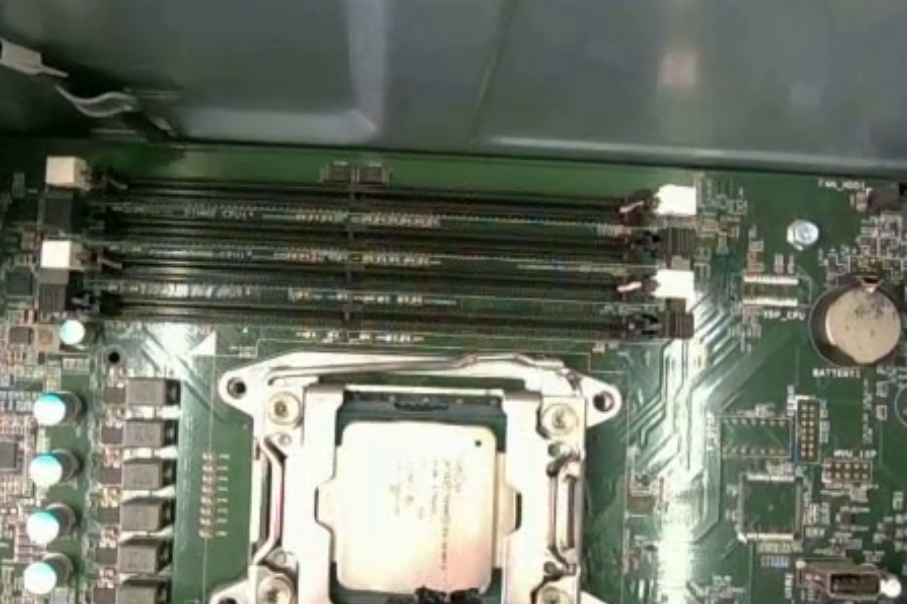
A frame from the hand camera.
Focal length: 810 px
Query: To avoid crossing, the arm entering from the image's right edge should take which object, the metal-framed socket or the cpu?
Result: the cpu
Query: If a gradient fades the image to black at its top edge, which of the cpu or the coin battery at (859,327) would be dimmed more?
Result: the coin battery
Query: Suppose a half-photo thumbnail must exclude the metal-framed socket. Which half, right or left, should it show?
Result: right
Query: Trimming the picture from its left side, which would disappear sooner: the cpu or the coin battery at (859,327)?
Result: the cpu
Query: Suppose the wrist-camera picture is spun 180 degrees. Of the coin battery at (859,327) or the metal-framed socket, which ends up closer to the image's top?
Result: the metal-framed socket
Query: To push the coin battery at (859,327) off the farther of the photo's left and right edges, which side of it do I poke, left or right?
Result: right
